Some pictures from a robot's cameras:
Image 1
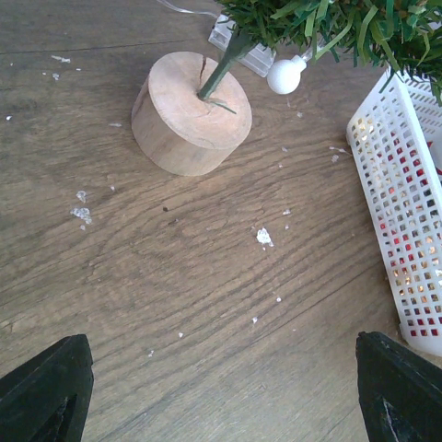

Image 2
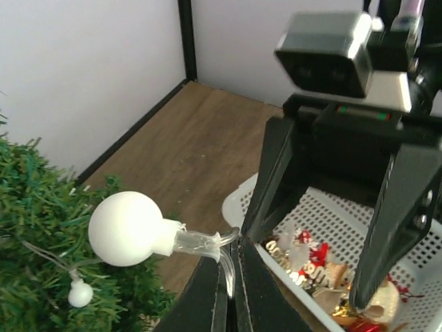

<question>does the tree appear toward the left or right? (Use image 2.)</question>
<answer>left</answer>
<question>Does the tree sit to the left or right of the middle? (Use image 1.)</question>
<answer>right</answer>
